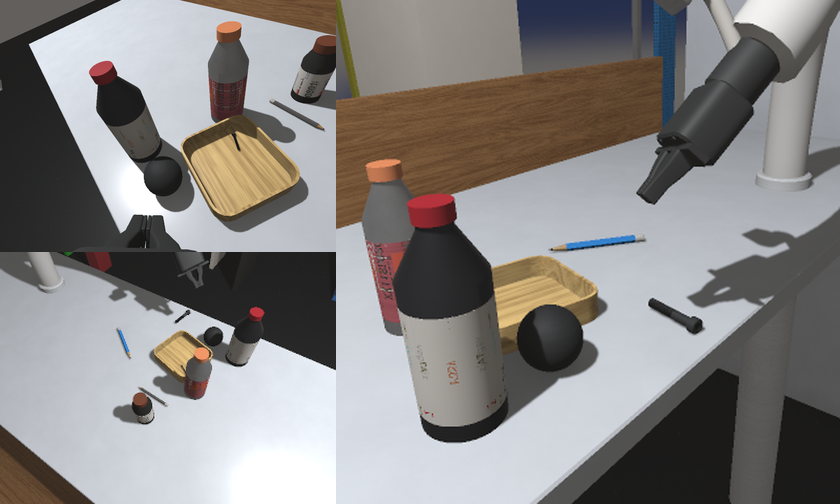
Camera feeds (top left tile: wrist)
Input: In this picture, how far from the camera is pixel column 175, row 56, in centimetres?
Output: 52.8 centimetres
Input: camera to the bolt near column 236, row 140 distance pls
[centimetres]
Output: 31.5 centimetres
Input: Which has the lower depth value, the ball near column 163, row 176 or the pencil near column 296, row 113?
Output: The ball
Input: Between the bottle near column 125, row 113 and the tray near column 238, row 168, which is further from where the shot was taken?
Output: The tray
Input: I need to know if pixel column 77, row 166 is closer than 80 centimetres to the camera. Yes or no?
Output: No
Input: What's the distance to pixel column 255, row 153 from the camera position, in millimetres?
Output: 299 millimetres
